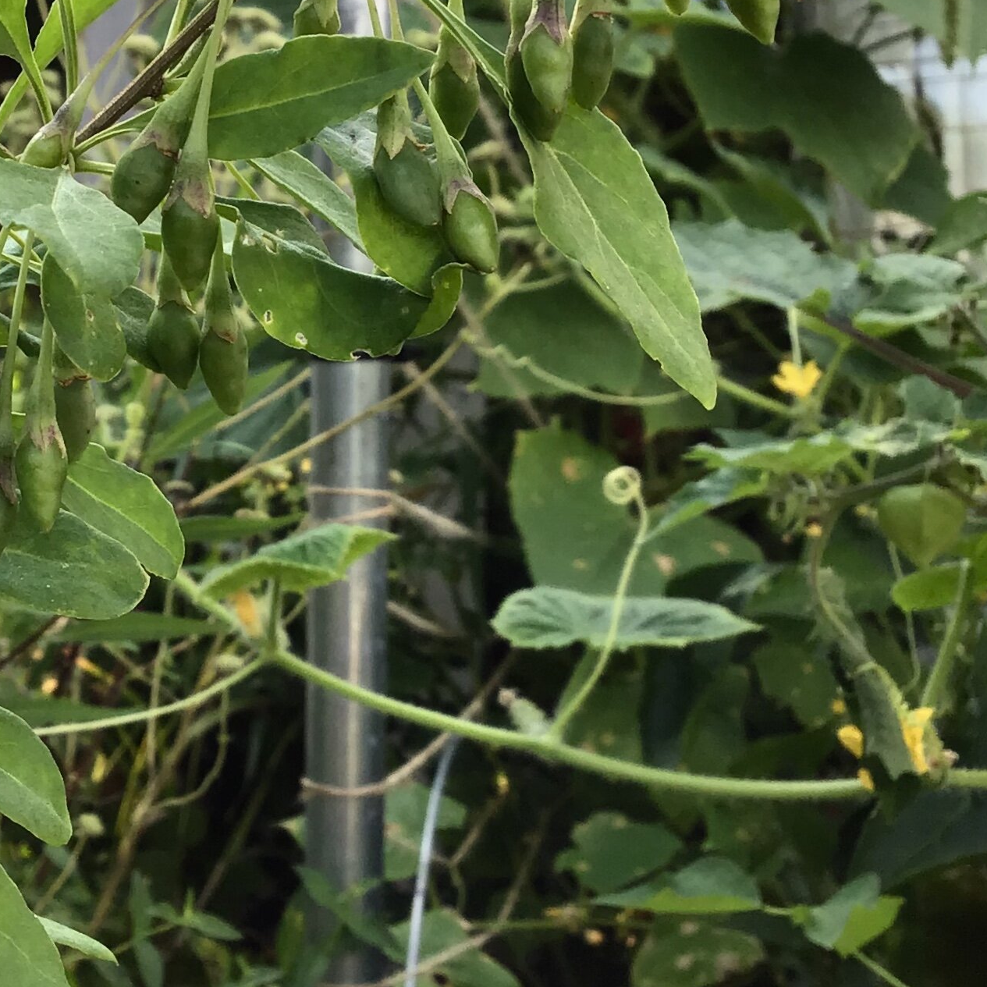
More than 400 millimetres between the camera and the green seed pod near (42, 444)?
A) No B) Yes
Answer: A) No
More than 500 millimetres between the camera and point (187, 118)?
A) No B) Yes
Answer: A) No
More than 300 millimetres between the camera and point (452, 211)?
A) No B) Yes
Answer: A) No
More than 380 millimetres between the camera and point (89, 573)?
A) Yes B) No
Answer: B) No
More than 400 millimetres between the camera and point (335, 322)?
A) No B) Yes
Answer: A) No
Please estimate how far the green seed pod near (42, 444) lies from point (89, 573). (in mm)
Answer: 23 millimetres
